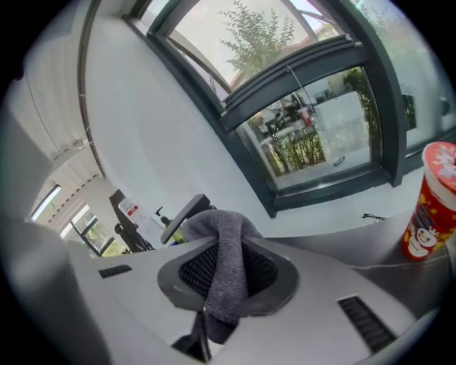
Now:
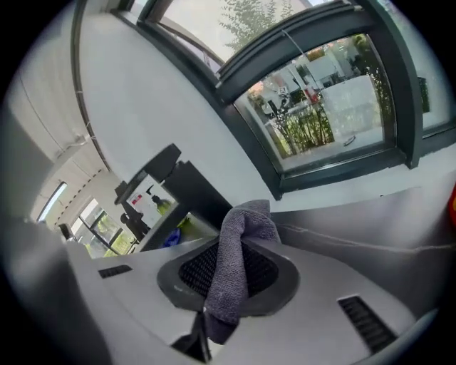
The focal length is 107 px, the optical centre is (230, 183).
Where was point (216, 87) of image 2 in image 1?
[222, 115]
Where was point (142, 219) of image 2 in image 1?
[137, 230]
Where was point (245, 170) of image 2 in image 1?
[244, 192]
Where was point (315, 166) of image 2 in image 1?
[307, 186]
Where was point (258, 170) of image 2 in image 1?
[256, 191]
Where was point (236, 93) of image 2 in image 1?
[239, 121]
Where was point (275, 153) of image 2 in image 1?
[270, 172]
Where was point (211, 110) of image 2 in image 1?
[215, 137]
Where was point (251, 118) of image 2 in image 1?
[249, 143]
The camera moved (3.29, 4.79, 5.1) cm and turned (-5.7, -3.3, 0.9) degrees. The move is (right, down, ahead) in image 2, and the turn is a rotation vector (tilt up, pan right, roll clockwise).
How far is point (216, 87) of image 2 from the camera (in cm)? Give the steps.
Same point in image 1: (222, 115)
Lens distortion: too large to triangulate
Depth by eye ≈ 36.9 cm
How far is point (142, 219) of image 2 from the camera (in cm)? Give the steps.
Same point in image 1: (137, 230)
Lens distortion: too large to triangulate
Depth by eye ≈ 134.7 cm
